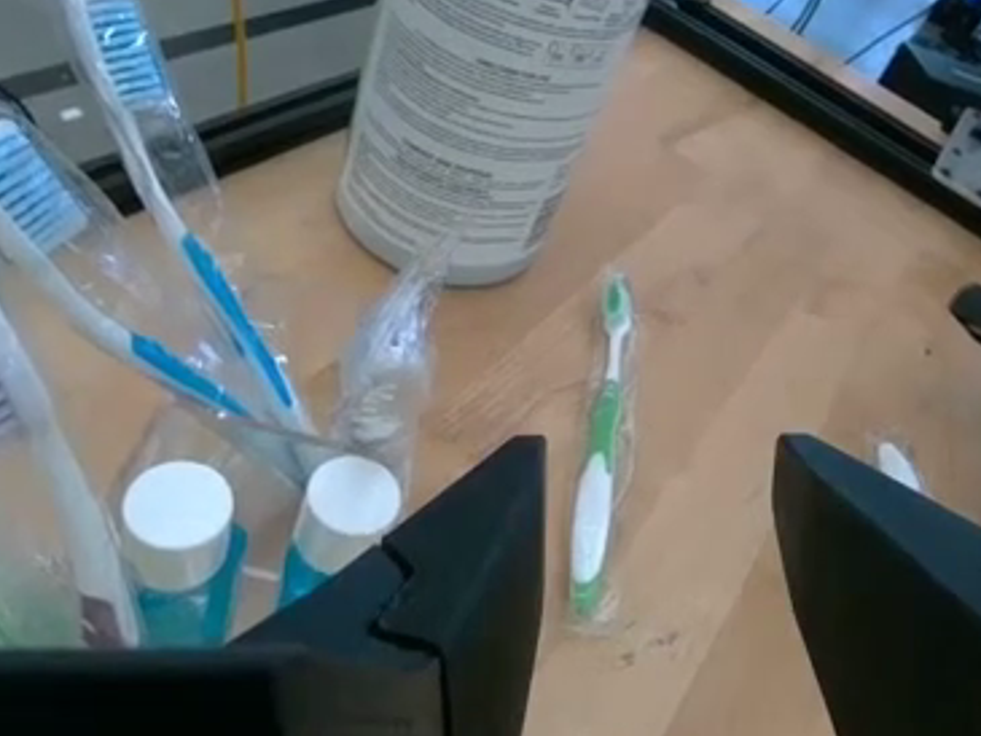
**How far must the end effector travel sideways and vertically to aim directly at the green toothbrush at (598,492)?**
Depth aside, aligning with the green toothbrush at (598,492) needs a move of 0.3 cm to the left and 12.9 cm down.

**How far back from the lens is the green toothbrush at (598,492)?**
The camera's distance to the green toothbrush at (598,492) comes out to 34.4 cm.

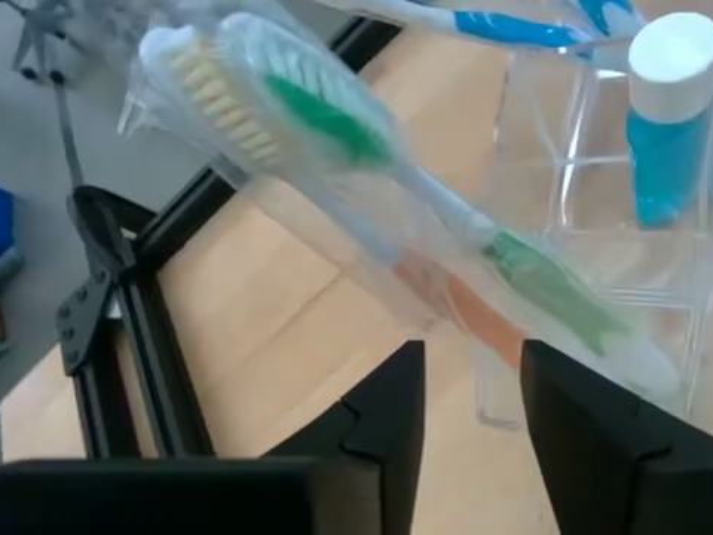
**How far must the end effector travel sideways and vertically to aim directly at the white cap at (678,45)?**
Depth aside, aligning with the white cap at (678,45) needs a move of 5.6 cm to the right and 6.9 cm up.

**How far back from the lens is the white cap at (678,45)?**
The camera's distance to the white cap at (678,45) comes out to 12.6 cm.

